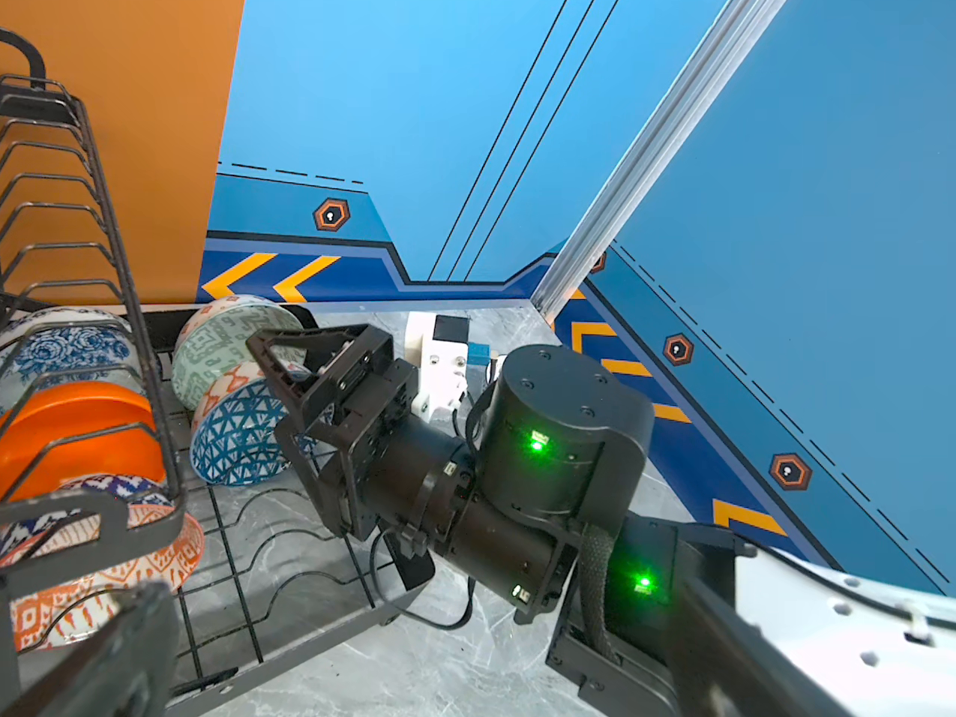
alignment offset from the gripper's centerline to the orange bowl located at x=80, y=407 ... left 21.3 centimeters and down 9.9 centimeters
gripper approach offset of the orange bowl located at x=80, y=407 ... 20.2 centimeters
